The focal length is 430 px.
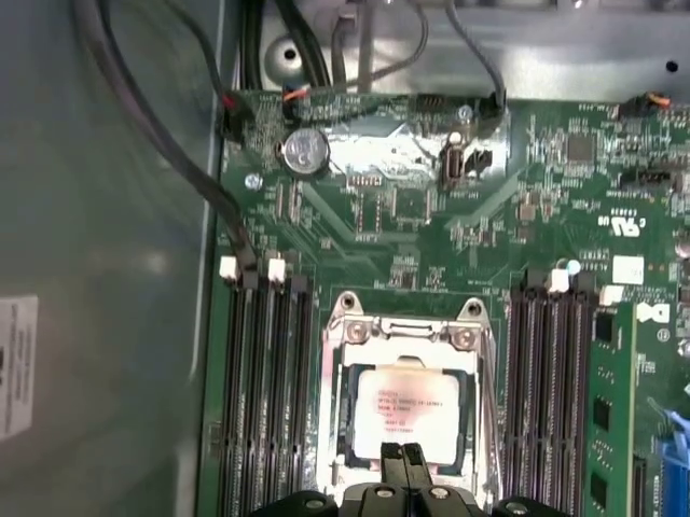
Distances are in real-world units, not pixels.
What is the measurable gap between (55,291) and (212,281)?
0.094 meters

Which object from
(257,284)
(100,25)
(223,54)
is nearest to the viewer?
(100,25)

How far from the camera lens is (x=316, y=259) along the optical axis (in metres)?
0.194

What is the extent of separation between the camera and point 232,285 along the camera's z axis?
0.181m

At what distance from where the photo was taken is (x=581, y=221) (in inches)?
7.41

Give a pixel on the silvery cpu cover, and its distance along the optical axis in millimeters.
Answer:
(408, 330), 184 millimeters

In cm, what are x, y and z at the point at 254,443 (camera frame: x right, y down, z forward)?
(-4.0, 8.0, 18.9)

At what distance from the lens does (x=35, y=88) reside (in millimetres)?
92

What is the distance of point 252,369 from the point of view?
0.623 feet

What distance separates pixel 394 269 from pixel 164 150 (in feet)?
0.355

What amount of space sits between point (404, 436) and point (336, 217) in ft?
0.323

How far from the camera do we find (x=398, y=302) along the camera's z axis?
7.49 inches

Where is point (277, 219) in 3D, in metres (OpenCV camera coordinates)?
(-0.031, -0.020, 0.196)

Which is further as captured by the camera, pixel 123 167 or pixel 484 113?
pixel 484 113

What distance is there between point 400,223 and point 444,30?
0.101m

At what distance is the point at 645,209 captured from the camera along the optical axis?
18.7 cm

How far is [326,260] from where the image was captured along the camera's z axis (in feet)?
0.634

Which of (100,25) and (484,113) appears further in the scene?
(484,113)
